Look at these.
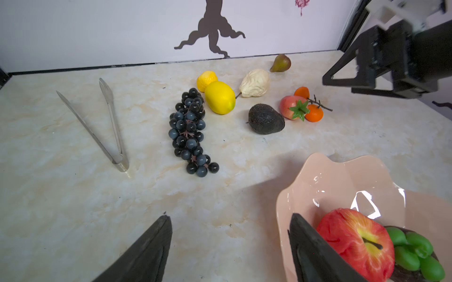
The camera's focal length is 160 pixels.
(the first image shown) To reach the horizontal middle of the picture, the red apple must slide left.
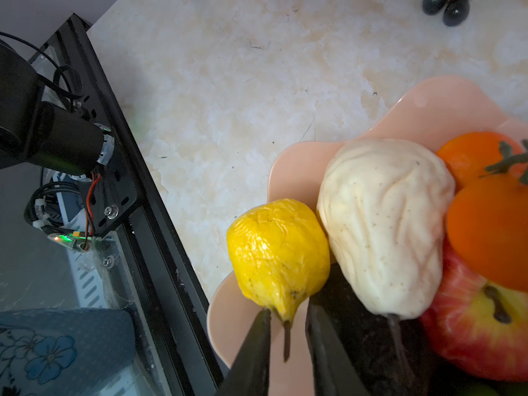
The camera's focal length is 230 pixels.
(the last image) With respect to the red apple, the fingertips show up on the left side of the frame.
